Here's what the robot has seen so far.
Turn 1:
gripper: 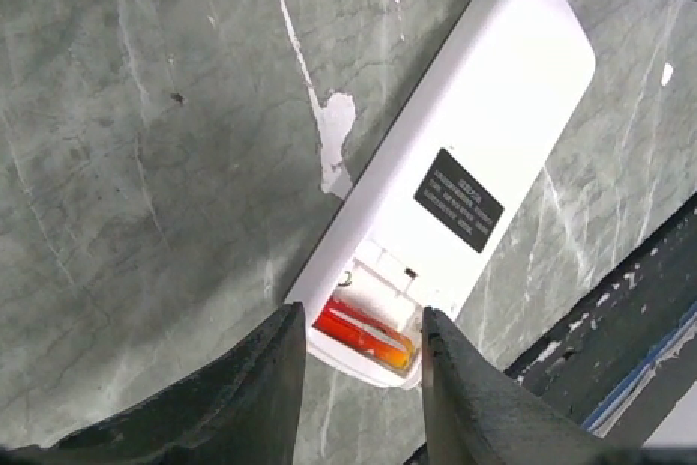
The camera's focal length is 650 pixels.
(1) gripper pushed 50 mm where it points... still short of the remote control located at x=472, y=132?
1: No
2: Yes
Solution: 2: Yes
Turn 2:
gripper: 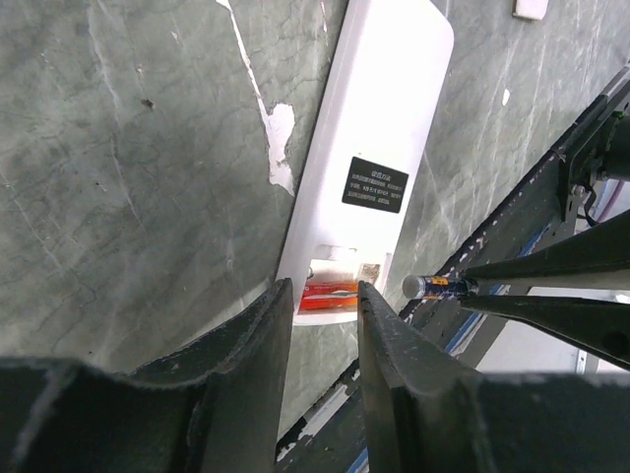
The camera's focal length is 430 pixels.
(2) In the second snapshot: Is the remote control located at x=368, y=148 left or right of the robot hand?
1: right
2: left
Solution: 1: right
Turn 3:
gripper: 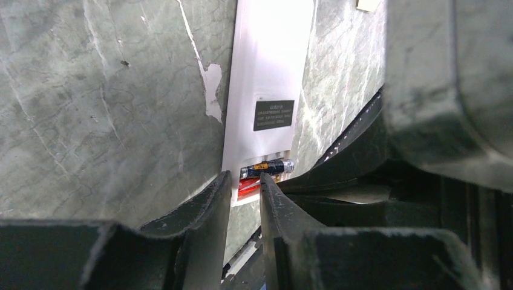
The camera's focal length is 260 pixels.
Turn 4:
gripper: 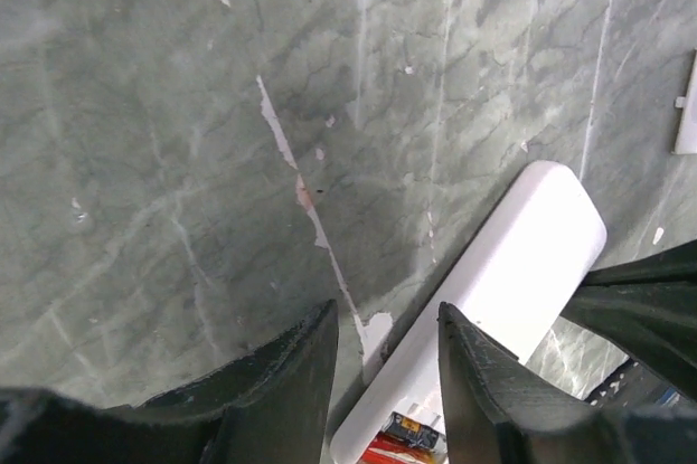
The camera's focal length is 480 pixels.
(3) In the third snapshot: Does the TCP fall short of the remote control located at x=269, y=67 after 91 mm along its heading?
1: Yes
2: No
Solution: 2: No
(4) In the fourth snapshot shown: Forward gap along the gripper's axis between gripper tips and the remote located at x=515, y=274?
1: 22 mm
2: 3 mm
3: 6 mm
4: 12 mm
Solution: 1: 22 mm
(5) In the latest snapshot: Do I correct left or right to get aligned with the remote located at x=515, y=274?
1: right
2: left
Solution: 1: right
